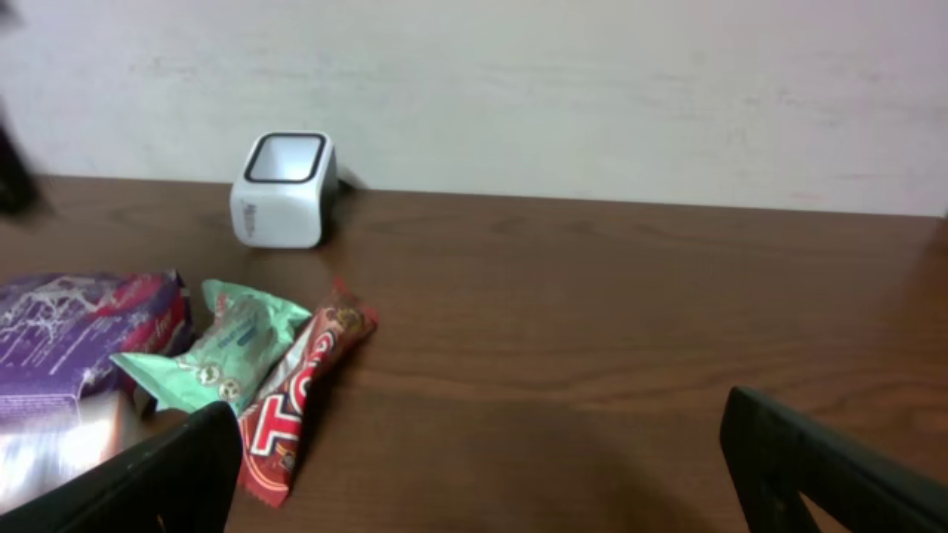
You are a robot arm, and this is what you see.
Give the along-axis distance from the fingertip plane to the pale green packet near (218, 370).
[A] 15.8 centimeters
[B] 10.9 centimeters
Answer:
[A] 15.8 centimeters
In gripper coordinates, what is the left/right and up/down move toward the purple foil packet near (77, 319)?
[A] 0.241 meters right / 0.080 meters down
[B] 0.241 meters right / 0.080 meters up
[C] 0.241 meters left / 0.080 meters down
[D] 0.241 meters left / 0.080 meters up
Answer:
[C] 0.241 meters left / 0.080 meters down
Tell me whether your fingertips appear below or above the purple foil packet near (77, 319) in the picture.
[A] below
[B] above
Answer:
[A] below
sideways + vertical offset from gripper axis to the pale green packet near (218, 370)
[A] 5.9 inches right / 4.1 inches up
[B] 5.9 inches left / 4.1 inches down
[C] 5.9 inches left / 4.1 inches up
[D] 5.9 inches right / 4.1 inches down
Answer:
[B] 5.9 inches left / 4.1 inches down
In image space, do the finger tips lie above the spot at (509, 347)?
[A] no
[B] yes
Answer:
[A] no
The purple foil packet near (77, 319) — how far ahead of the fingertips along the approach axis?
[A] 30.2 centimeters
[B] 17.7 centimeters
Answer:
[B] 17.7 centimeters
